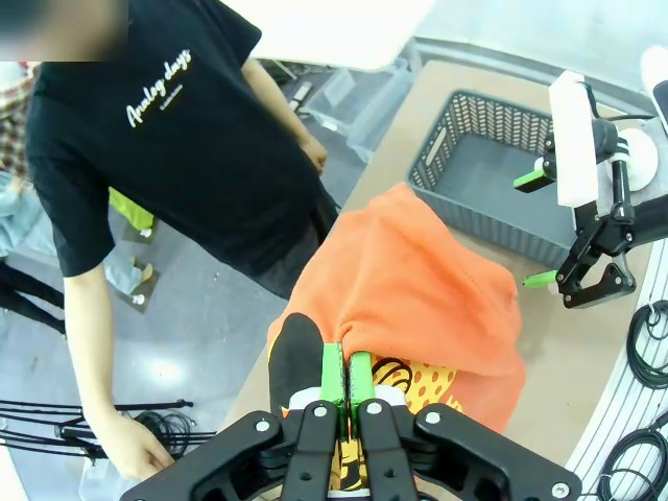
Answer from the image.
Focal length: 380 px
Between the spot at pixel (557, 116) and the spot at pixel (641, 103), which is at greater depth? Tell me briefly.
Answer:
It's the spot at pixel (641, 103).
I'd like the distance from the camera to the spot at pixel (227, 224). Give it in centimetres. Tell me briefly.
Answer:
Depth: 69.5 cm.
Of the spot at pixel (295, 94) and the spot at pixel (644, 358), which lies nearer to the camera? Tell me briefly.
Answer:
The nearer one is the spot at pixel (644, 358).
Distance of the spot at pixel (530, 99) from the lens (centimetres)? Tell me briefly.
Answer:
It's roughly 69.2 cm from the lens.
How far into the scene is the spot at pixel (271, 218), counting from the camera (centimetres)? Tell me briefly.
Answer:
The camera is 75.7 cm from the spot at pixel (271, 218).
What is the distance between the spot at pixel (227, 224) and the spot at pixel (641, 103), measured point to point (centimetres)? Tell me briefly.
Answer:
Roughly 198.2 cm.
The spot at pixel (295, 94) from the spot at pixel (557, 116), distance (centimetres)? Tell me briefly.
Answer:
~228.4 cm
